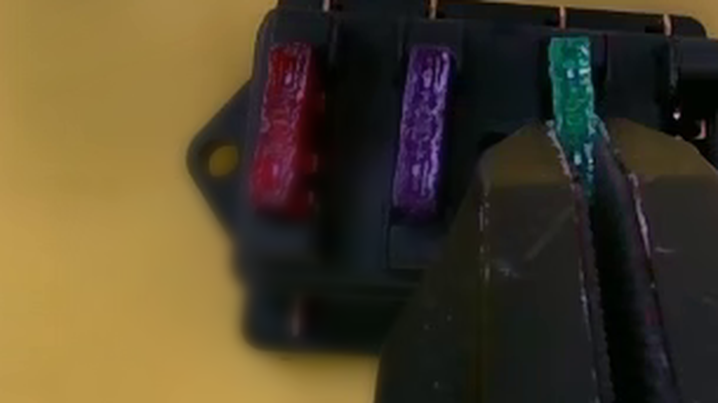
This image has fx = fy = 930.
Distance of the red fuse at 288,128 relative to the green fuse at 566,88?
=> 3.4 cm
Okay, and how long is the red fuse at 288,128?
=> 2.2 cm
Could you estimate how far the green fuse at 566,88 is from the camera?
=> 10.7 cm
